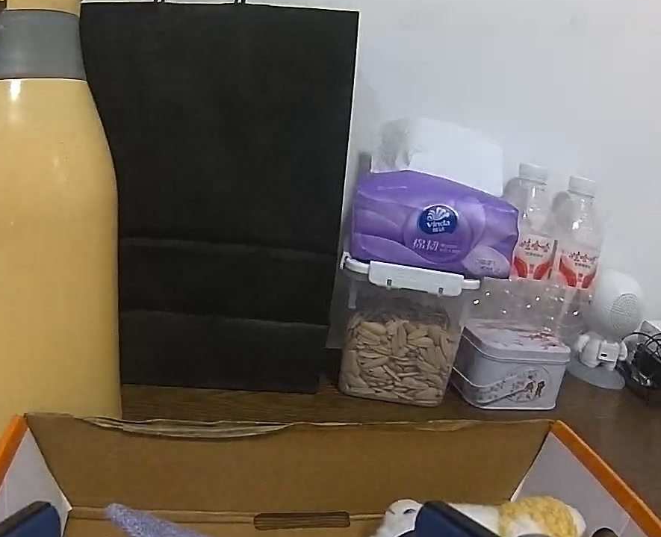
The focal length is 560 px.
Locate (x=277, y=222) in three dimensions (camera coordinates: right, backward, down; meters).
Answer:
(-0.042, -0.448, -0.037)

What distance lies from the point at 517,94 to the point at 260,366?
1.304ft

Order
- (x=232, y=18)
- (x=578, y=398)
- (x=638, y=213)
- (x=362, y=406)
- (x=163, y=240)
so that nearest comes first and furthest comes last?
(x=232, y=18) < (x=163, y=240) < (x=362, y=406) < (x=578, y=398) < (x=638, y=213)

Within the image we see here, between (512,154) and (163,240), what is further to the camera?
(512,154)

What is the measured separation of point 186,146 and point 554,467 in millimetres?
354

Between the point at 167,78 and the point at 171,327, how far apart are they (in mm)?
206

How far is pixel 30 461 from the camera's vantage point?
24.2 cm

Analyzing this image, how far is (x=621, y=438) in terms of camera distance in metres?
0.47

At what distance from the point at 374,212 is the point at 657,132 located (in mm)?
439

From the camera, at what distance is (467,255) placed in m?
0.45

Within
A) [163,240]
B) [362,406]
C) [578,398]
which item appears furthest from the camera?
[578,398]

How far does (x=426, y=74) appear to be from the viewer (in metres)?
0.55

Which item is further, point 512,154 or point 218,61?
point 512,154

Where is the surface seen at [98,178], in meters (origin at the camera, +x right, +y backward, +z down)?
(-0.140, -0.323, -0.060)

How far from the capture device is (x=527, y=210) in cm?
57.9

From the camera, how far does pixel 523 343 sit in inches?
19.94

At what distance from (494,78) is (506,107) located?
35 mm

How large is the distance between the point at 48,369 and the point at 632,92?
2.222ft

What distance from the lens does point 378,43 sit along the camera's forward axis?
0.53m

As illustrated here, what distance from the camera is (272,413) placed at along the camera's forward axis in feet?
1.45

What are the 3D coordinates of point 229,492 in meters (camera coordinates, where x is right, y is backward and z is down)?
(-0.056, -0.294, 0.126)

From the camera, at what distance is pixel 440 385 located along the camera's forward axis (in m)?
0.48
